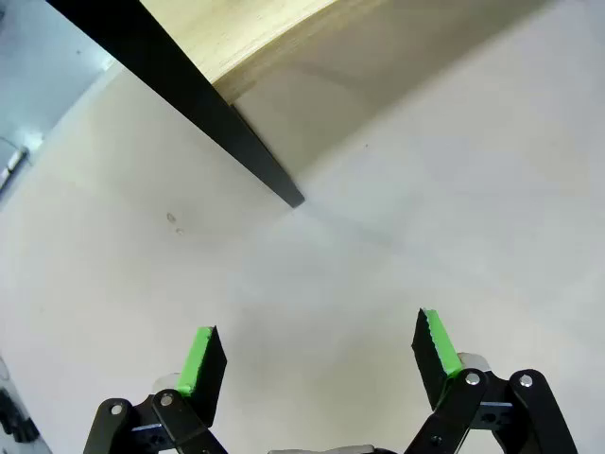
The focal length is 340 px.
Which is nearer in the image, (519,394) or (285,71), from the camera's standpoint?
(519,394)

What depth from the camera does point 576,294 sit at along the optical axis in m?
0.207

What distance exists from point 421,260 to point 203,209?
0.507ft

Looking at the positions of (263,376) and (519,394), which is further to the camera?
(263,376)

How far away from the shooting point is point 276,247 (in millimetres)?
227

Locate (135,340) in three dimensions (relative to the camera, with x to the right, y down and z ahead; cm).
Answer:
(-13.2, 7.3, 22.9)

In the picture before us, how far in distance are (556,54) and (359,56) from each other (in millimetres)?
196

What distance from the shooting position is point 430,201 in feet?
0.728

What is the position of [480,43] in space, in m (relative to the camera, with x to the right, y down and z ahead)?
(0.146, -0.171, 0.229)

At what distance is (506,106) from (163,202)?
0.904 feet

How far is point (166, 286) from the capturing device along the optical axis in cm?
23.1

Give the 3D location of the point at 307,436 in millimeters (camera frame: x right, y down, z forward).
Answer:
(-1, 135, 214)

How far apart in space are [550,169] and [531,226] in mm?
52

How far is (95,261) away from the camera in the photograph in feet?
0.781

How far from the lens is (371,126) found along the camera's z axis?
229mm

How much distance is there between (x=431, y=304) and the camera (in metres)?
0.216

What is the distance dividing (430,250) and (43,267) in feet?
1.061

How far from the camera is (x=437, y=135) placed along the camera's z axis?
0.739 feet

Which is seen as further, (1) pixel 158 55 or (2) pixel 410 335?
(2) pixel 410 335

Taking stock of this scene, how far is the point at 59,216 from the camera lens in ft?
0.806

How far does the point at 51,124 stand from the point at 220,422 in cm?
31.7
